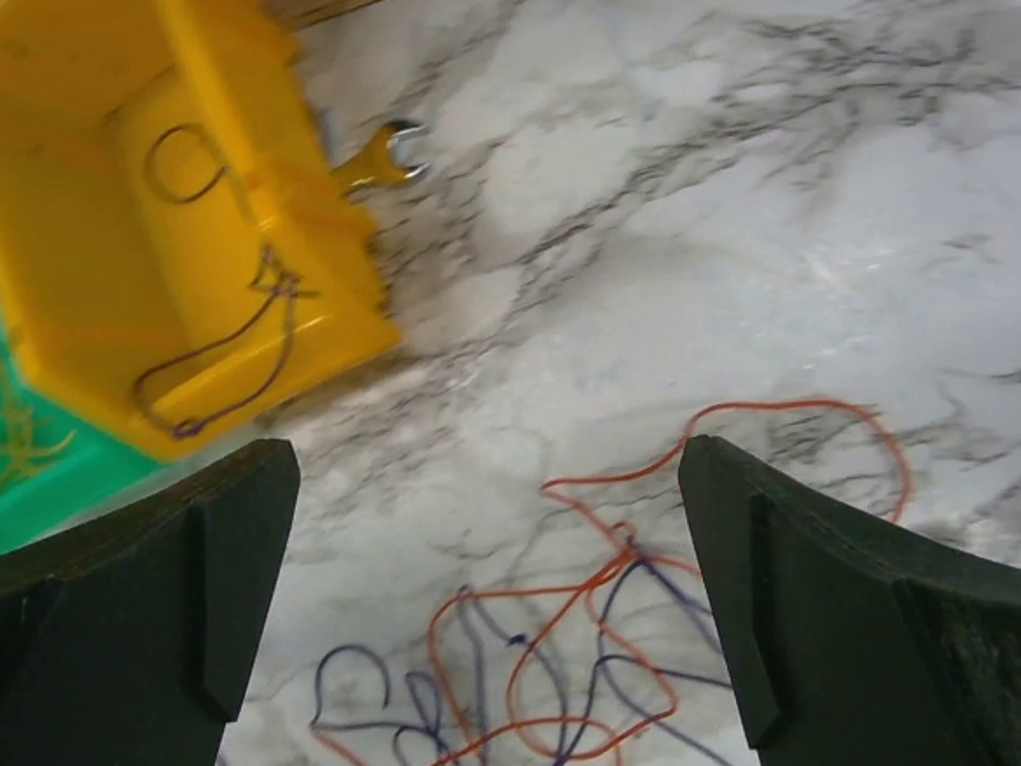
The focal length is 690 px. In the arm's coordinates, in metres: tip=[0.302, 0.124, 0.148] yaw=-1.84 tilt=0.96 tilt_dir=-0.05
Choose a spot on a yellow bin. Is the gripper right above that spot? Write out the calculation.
Yellow bin: pixel (170, 238)
Where the gripper would land: (598, 431)
Error right in the image ~ -0.196 m
Error up in the image ~ 0.089 m
Image right, in the arm's axes = (cos(yaw), sin(yaw)) = (cos(-1.84), sin(-1.84)) = (-0.266, -0.964)
Image up, in the arm's axes = (-sin(yaw), cos(yaw)) = (0.964, -0.266)
Move = error right * image right + error up * image up = -0.196 * (-0.266, -0.964) + 0.089 * (0.964, -0.266) = (0.138, 0.165) m
Target = tip + move = (0.302, 0.124) + (0.138, 0.165) = (0.440, 0.289) m
Distance to move = sqrt(0.138**2 + 0.165**2) = 0.215 m
Lined up (within 0.02 m)? 0.215 >= 0.02, so no
